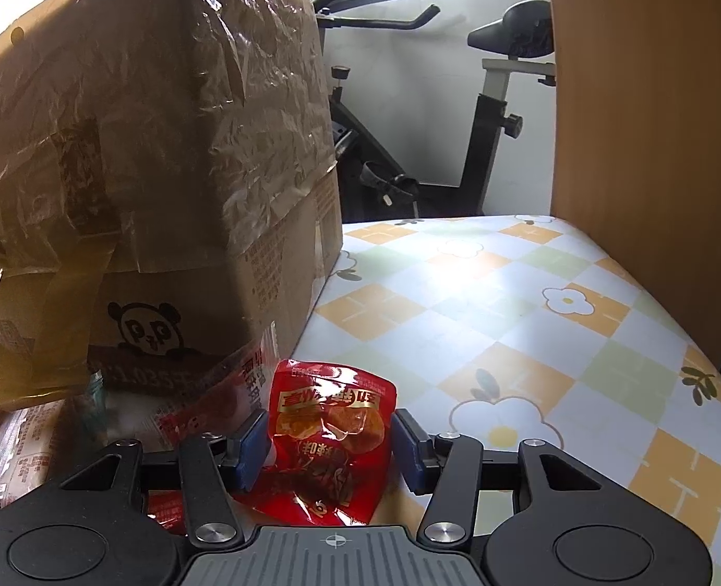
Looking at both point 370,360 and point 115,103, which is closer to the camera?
point 115,103

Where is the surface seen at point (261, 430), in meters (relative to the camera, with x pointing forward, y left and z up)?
(0.112, 0.031, -0.042)

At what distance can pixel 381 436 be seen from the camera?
0.413 ft

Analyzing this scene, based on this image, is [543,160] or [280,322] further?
[543,160]

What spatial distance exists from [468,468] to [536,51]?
86.6 centimetres

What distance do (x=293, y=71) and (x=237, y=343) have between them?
0.519 ft

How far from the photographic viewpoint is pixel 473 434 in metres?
0.164

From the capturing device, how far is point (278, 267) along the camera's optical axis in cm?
19.7

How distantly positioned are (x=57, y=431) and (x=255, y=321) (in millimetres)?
106

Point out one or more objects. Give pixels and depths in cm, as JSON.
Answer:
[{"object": "red packet", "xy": [331, 432], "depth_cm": 12.4}, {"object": "cardboard box", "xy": [141, 170], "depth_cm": 12.5}]

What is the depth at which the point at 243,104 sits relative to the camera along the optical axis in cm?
14.4

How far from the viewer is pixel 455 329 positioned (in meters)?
0.236

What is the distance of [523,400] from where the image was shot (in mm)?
179

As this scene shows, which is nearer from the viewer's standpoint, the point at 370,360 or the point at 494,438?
the point at 494,438

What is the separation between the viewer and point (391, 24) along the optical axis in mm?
1009

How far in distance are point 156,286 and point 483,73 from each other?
44.09 inches

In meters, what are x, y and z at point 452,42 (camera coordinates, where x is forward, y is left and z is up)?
(0.970, -0.283, 0.756)

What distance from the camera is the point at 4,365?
124mm
